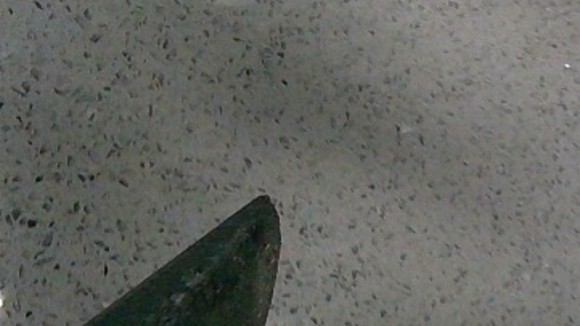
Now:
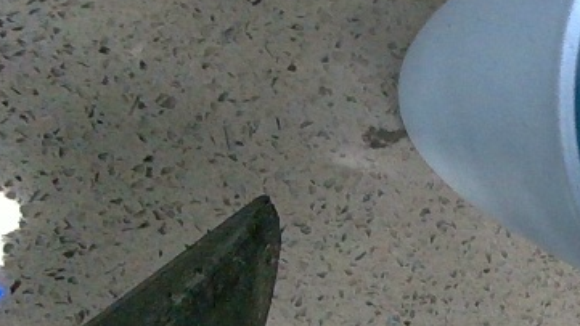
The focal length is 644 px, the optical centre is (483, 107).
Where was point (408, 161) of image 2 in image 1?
out of view
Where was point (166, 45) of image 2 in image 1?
out of view
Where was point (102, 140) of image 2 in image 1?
out of view
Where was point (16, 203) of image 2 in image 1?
out of view
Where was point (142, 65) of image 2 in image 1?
out of view
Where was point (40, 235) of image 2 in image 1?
out of view
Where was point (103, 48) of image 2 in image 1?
out of view
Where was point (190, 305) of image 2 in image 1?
on the gripper
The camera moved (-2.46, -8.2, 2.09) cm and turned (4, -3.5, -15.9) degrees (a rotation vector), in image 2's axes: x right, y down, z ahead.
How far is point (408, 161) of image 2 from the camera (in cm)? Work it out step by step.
Match in image 1: out of view, so can't triangulate
Estimated depth ≈ 18.9 cm
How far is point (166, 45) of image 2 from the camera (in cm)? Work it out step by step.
Match in image 1: out of view, so can't triangulate
Estimated depth ≈ 15.7 cm
